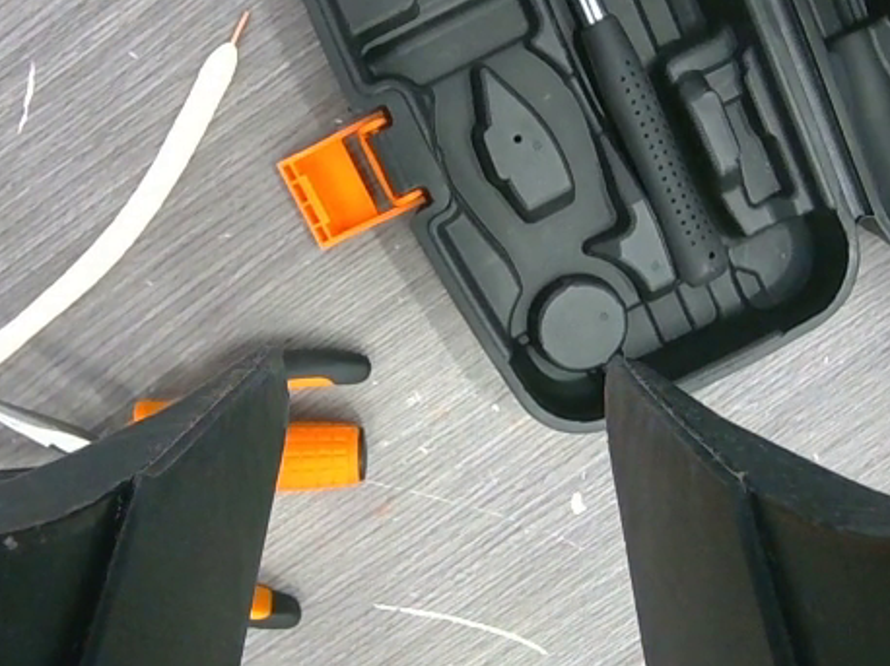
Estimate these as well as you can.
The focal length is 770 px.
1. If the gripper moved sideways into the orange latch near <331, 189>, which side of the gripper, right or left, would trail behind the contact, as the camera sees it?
right
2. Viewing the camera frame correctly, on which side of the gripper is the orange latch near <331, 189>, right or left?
left
